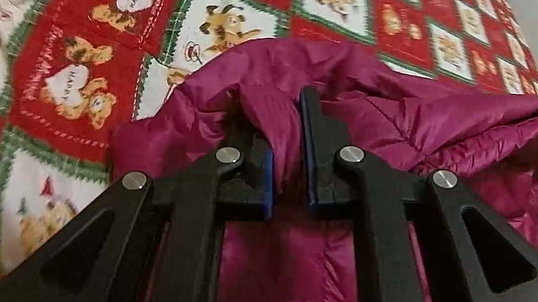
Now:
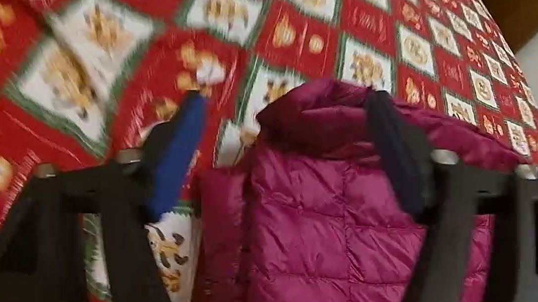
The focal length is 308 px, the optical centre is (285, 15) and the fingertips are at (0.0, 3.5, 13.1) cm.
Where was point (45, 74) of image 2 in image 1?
out of view
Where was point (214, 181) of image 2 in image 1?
[130, 140]
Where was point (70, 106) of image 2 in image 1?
out of view
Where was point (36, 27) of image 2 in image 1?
out of view
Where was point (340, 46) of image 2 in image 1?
out of view
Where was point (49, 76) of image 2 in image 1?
out of view
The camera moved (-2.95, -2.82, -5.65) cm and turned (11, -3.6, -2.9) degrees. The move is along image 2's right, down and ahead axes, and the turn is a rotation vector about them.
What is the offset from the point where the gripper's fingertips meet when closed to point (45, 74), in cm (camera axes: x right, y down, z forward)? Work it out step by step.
Match in image 1: out of view, so can't triangulate
Estimated depth ≈ 17.4 cm
Right of the camera ≈ -17.9 cm
Down from the camera ≈ 4.4 cm
Offset = (right, down, depth) - fingertips = (-17.9, 4.4, 17.4) - (0.0, 3.5, 13.1) = (-17.9, 0.9, 4.3) cm
Between the fingers? no
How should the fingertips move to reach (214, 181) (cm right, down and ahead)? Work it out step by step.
Match in image 1: (130, 140)
Lens distortion: too large to triangulate
Estimated depth ≈ 17.8 cm
Right of the camera ≈ -4.7 cm
Down from the camera ≈ 11.0 cm
Offset = (right, down, depth) - fingertips = (-4.7, 11.0, 17.8) - (0.0, 3.5, 13.1) = (-4.7, 7.5, 4.7) cm
Between the fingers? no
